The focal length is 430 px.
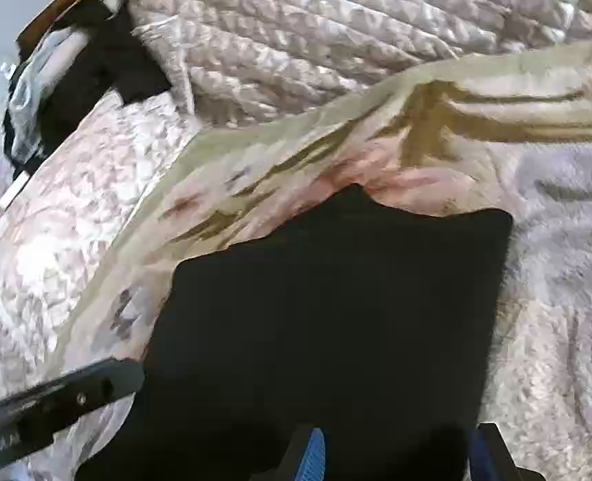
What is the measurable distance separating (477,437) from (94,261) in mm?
526

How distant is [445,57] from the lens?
0.433 metres

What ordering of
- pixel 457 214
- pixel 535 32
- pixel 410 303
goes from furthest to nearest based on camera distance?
pixel 535 32
pixel 457 214
pixel 410 303

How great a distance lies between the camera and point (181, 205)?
505 mm

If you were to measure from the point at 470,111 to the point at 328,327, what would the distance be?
0.747 ft

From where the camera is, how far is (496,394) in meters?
0.127

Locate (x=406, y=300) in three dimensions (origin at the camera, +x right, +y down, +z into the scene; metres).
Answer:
(0.044, 0.024, 0.165)

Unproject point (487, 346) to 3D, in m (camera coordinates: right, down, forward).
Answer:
(0.067, 0.036, 0.134)

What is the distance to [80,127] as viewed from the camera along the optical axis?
22.96 inches

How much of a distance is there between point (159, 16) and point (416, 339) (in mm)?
671

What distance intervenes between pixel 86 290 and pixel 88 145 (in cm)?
21.2

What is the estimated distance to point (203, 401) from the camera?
182 millimetres

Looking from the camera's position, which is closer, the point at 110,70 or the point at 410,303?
the point at 410,303

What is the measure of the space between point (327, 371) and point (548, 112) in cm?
23.8

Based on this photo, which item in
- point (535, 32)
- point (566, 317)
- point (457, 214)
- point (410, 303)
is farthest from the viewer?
point (535, 32)

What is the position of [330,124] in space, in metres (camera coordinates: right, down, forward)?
(0.033, -0.127, 0.453)

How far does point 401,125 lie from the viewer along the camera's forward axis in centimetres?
33.7

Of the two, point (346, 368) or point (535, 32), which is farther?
point (535, 32)

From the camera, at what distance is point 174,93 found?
2.118ft

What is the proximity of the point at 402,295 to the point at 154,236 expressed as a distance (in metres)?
0.375

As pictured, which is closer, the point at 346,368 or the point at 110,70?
the point at 346,368

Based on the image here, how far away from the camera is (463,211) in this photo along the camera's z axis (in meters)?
0.219

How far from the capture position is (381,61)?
476mm
